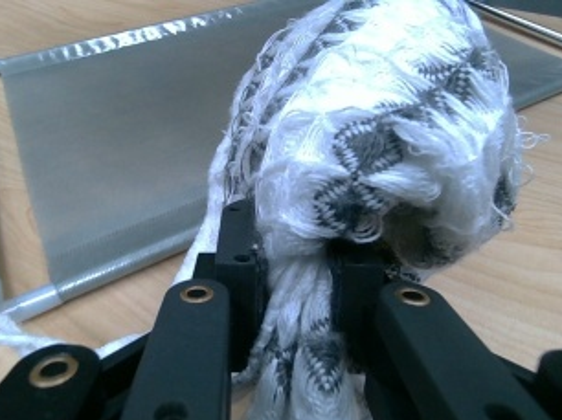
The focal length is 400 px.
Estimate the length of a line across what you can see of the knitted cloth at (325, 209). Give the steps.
True size ≈ 7.0 cm
Opposite edges: (210, 171), (461, 255)
Apparent size = √((461 − 210)² + (255 − 171)²) = 265 px
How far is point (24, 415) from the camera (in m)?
0.05
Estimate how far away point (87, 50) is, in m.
0.37
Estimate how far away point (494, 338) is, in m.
0.17
